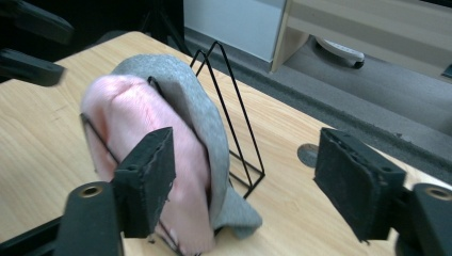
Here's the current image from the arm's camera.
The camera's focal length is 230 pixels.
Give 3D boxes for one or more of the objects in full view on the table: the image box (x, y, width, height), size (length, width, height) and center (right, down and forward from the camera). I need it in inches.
black wire rack: [190, 41, 75, 157]; [7.6, 2.3, 1.0]; [0.2, 0.5, 14.9] in

